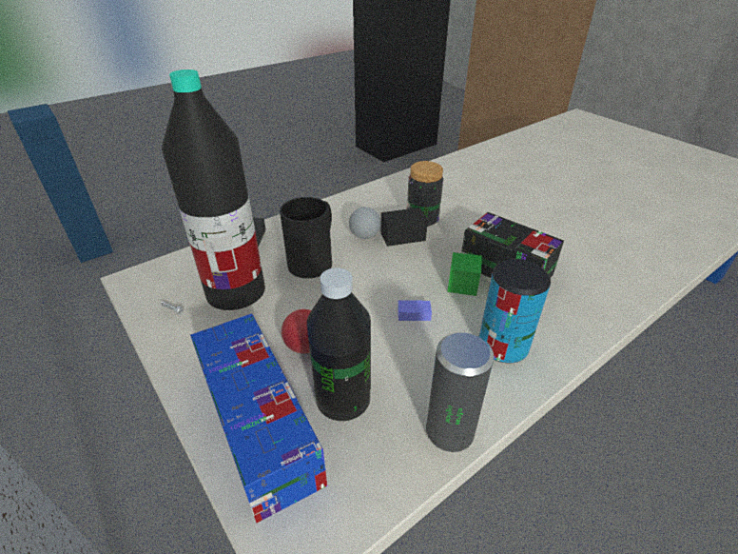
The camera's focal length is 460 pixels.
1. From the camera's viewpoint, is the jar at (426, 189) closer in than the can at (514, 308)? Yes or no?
no
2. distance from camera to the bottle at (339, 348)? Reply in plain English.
Depth: 44.9 cm.
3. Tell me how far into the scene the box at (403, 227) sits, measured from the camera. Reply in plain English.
About 77.3 cm.
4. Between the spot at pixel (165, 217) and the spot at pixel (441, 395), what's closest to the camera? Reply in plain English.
The spot at pixel (441, 395) is nearer the lens.
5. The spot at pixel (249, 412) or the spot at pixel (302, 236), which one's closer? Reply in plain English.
The spot at pixel (249, 412) sits closer.
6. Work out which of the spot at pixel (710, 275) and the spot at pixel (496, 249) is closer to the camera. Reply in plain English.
Pretty sure it's the spot at pixel (496, 249).
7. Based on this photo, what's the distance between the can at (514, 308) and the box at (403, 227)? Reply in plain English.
About 29.3 cm apart.
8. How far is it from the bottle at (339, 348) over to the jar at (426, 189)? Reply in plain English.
approx 42.0 cm
